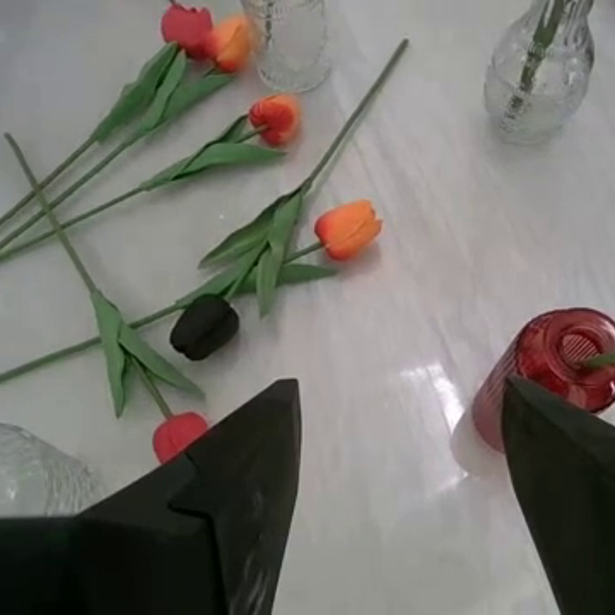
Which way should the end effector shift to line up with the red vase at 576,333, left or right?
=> Right.
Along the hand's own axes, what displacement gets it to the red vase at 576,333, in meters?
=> Right by 0.086 meters; down by 0.039 meters; forward by 0.127 meters.
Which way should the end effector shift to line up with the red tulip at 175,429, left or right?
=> Left.
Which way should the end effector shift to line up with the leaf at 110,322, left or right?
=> Left.
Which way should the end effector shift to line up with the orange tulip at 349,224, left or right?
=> Left.
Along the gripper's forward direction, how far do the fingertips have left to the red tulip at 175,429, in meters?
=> 0.184 meters.
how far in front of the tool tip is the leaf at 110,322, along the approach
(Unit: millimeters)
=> 245 millimeters.
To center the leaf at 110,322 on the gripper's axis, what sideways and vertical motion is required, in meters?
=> Left by 0.172 meters; down by 0.081 meters.
